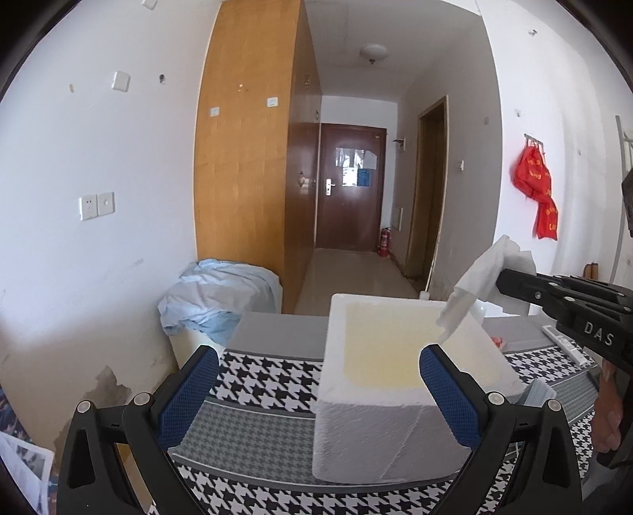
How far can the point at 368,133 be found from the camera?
10.651 ft

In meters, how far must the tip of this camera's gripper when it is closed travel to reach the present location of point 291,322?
0.41

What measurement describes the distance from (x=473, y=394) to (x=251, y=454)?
0.28m

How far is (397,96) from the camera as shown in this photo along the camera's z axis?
2773 millimetres

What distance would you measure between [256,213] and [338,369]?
128.0cm

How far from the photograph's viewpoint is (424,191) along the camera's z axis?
2.47m

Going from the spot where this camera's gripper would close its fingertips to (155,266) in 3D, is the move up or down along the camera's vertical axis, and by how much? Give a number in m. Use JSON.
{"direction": "up", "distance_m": 0.083}

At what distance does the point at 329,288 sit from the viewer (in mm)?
2499

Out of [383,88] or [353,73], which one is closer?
[353,73]

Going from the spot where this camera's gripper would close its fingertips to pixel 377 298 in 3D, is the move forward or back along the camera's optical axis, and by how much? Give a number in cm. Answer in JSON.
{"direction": "forward", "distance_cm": 16.2}

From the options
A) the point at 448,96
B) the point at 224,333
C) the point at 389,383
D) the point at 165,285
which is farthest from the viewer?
the point at 448,96

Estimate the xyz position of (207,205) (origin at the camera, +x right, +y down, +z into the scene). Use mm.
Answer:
(-670, -424, 1318)

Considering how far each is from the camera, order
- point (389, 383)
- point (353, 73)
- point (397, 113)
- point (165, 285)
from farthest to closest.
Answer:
1. point (397, 113)
2. point (353, 73)
3. point (165, 285)
4. point (389, 383)

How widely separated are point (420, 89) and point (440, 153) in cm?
93.3

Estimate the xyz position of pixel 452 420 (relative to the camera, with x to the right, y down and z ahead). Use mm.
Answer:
(51, 54, 70)

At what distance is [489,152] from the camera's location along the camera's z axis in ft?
3.66

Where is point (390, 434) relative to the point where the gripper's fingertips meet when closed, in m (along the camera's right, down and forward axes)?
(0.055, 0.085, 0.019)

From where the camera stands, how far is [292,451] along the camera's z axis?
24.0 centimetres

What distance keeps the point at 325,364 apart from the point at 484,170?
167.4cm

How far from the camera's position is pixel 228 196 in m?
1.29

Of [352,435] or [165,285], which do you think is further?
[165,285]

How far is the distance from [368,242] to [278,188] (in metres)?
2.79

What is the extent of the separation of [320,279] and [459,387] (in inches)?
104.25

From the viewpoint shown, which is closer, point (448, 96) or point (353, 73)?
point (448, 96)

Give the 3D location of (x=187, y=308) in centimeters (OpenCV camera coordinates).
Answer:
(-60.6, 15.1, 101.0)

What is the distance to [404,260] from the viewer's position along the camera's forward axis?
2.96 m

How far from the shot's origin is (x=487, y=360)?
0.18m
